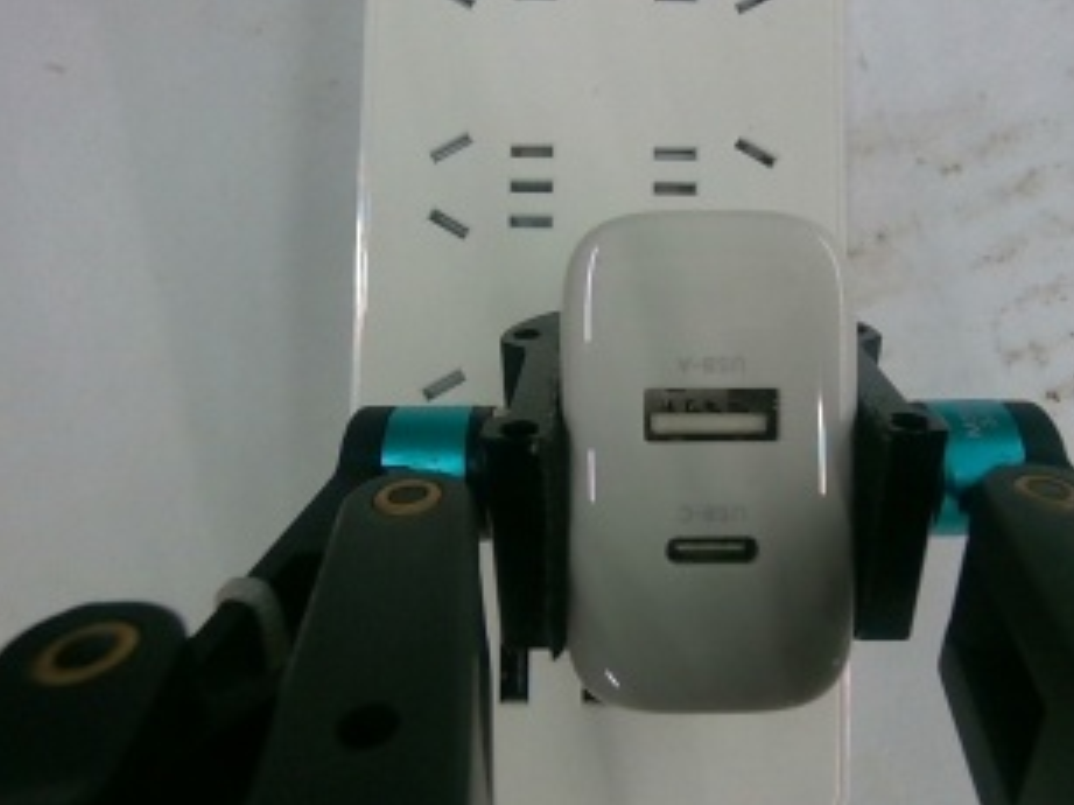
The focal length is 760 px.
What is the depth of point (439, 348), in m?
0.131
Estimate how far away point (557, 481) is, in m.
0.087
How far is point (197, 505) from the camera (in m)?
0.158
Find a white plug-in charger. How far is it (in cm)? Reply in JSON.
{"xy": [708, 341], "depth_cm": 9.0}
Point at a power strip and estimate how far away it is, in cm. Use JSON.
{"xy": [568, 110], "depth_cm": 13.4}
